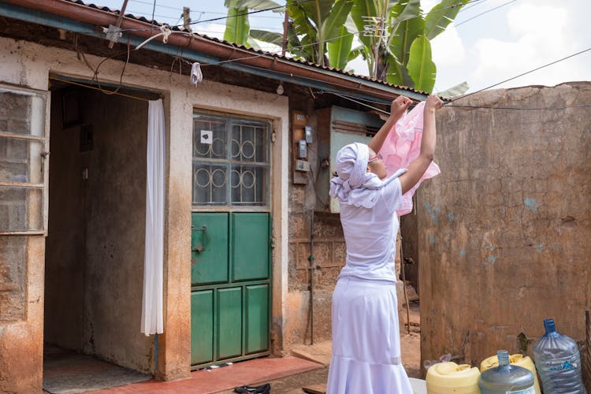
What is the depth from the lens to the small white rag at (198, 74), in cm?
573.0
